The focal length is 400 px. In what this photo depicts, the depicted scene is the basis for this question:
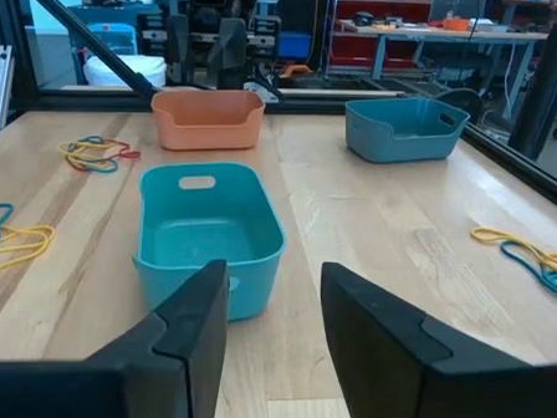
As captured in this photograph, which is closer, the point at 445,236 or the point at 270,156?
the point at 445,236

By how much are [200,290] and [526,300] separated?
33.3 centimetres

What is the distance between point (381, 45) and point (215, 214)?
333.9 cm

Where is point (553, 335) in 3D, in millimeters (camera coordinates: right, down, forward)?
(195, 90, 306)

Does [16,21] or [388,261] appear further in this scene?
[16,21]

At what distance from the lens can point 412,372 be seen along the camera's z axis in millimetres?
64

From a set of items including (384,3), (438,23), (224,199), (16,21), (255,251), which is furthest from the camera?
(384,3)

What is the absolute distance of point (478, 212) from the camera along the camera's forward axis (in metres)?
0.457

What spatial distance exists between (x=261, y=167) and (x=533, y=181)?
13.07 inches

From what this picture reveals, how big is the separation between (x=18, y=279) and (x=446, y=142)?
1.721 feet

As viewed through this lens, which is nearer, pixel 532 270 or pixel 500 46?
pixel 532 270

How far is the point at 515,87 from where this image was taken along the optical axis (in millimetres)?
3524

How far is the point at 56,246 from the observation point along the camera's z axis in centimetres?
34.2

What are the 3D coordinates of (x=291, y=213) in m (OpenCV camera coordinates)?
(0.012, 0.005, 0.427)

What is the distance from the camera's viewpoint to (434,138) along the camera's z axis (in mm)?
551

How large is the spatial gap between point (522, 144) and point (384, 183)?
1754mm

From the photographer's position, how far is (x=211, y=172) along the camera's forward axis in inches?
14.74

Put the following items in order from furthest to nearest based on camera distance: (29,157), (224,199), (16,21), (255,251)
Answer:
(16,21) > (29,157) > (224,199) > (255,251)

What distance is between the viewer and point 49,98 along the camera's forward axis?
67.4cm

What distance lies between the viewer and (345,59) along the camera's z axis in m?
4.092

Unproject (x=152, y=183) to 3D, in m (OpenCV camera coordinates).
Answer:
(-0.115, -0.023, 0.355)

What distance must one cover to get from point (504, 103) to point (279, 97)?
3.506 metres

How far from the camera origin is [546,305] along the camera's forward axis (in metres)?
0.334
